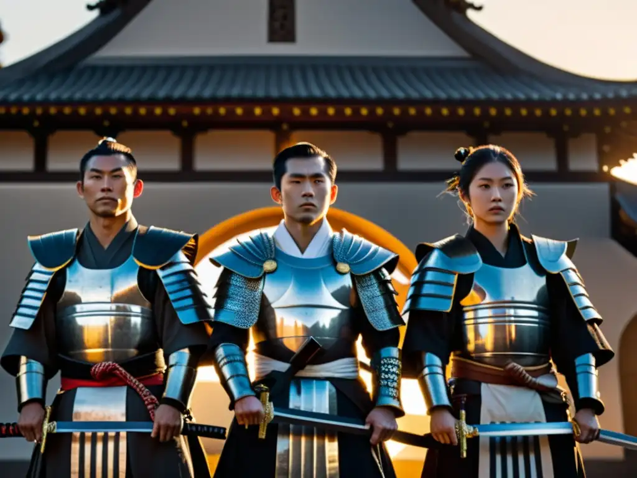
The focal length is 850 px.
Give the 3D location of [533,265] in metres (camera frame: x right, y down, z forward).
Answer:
(0.91, 0.11, 3.59)

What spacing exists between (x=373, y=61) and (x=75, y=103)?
10.7 ft

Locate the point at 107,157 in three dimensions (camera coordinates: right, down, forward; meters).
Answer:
(-0.87, -0.34, 3.51)

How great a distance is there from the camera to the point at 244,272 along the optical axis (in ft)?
11.3

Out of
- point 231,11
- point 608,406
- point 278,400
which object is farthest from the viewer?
point 231,11

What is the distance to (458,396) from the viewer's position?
3428 millimetres

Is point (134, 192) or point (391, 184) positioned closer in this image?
point (134, 192)

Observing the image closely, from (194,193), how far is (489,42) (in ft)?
12.7

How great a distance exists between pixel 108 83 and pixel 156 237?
5.23m

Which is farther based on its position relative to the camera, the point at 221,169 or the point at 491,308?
the point at 221,169

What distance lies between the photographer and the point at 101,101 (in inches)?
298

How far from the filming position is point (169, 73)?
344 inches

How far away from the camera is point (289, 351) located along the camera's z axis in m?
3.34

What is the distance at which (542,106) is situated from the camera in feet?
25.1

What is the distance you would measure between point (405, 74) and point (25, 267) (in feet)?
13.9

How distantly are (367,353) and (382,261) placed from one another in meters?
0.39

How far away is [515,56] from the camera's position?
9500mm

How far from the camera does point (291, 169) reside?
11.4 feet

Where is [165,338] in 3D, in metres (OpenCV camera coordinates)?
(-0.61, 0.40, 3.39)

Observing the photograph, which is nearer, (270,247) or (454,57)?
(270,247)

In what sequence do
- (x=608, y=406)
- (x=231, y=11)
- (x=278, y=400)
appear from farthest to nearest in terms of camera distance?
1. (x=231, y=11)
2. (x=608, y=406)
3. (x=278, y=400)

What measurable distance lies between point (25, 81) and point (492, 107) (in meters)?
4.60

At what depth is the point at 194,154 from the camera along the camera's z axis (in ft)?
26.8
